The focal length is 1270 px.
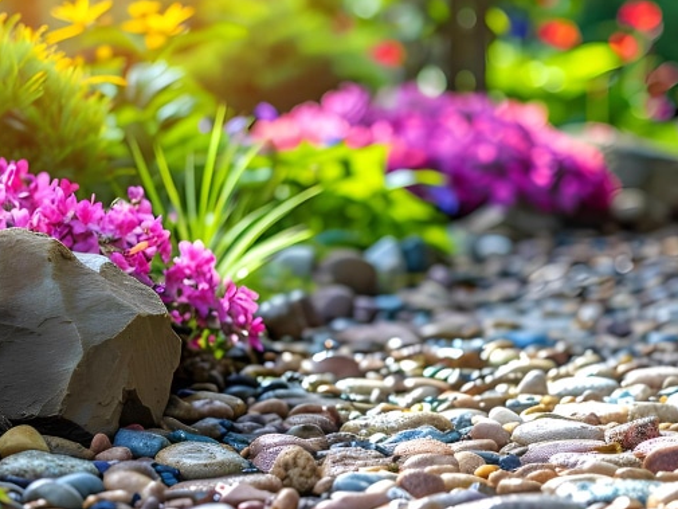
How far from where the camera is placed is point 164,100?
535cm

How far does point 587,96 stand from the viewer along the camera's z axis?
392 inches

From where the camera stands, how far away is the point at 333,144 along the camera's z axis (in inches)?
254

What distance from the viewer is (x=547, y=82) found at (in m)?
10.2

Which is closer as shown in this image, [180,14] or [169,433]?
[169,433]

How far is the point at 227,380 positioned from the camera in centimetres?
390

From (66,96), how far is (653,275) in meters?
2.88

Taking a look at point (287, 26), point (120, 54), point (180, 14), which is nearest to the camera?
point (180, 14)

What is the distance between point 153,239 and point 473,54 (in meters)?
5.76

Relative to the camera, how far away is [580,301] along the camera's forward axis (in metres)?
5.41

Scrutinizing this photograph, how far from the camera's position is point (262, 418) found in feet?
11.2

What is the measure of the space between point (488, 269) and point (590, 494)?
3724 millimetres

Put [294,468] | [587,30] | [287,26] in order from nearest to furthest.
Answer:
[294,468]
[287,26]
[587,30]

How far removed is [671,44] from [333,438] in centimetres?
1412

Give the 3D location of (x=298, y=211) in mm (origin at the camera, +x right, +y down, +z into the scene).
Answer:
(-187, -201, 5974)

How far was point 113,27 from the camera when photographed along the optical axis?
5.61 m

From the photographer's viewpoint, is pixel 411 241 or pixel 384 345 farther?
pixel 411 241

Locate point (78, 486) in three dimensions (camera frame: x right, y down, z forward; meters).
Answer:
(-0.53, 0.48, 2.64)

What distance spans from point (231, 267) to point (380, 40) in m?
6.26

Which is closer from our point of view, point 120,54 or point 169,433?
point 169,433

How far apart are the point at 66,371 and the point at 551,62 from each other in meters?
8.37

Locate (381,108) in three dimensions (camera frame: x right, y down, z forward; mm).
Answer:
(279, -947, 8249)

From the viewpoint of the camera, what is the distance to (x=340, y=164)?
6.18m
